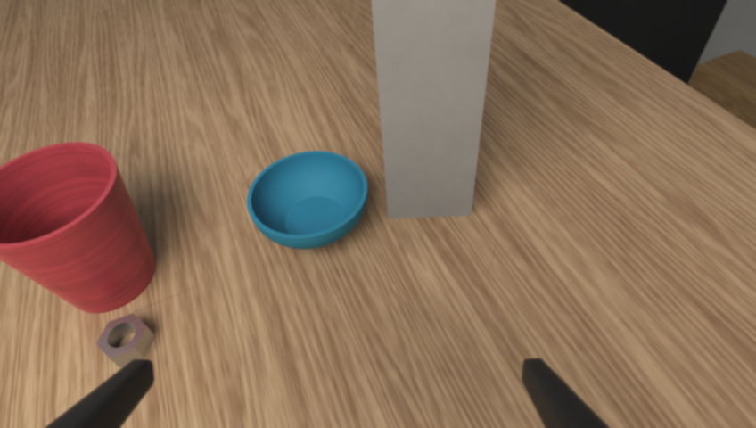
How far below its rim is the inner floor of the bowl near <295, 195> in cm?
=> 2.8
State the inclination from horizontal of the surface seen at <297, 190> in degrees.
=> 40
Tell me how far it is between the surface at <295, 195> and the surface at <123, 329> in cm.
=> 14.5
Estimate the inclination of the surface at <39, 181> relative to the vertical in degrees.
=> 8
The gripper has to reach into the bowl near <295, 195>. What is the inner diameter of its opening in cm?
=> 7.8
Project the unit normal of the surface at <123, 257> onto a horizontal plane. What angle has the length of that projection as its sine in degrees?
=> 82
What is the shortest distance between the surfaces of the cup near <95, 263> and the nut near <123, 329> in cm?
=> 1.6
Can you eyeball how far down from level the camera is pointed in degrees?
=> 48
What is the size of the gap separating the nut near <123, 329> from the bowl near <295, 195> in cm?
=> 8.9
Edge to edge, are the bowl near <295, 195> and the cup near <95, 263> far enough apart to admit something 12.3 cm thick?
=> No
